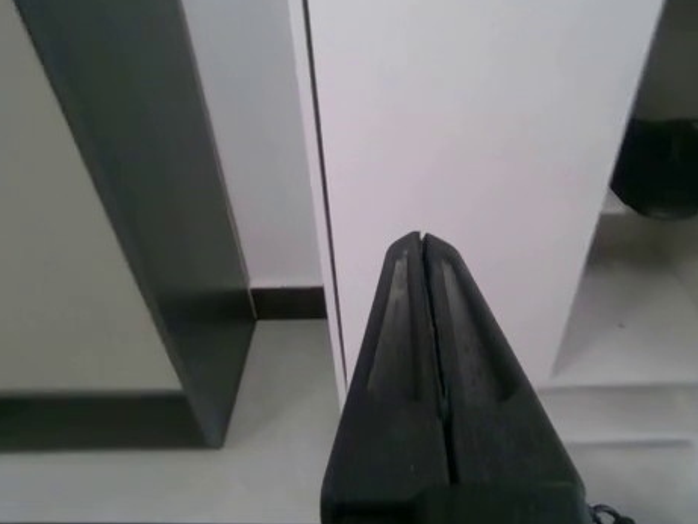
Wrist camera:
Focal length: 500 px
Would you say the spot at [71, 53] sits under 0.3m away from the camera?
No
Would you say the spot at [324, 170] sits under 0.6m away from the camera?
Yes
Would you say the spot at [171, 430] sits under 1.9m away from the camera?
Yes
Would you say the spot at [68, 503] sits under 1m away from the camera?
Yes
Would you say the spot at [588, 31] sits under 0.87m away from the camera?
Yes
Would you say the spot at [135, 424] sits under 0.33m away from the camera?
No
